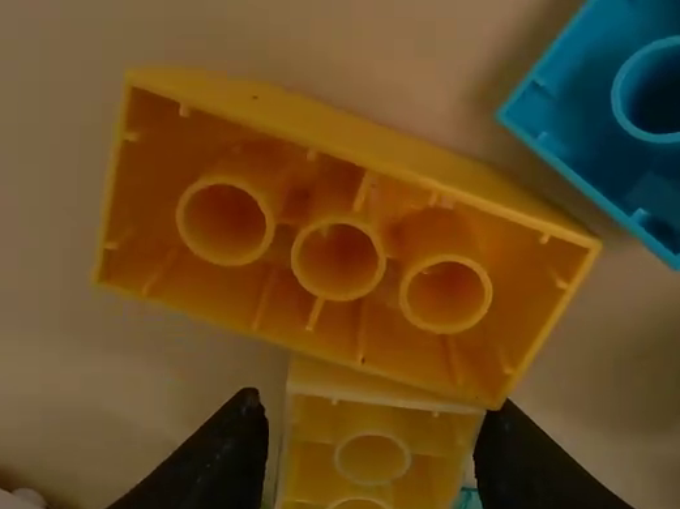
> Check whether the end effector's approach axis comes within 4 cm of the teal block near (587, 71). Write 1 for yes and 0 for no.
0
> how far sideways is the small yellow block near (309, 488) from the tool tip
Left by 1.0 cm
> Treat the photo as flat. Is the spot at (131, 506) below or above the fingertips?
Below
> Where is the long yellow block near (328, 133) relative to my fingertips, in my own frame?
Left by 0.5 cm, up by 5.5 cm and back by 0.4 cm
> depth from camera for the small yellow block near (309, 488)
8.9 cm
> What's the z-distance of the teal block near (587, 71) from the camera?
7.2 cm
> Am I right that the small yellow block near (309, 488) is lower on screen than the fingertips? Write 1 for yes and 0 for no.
1
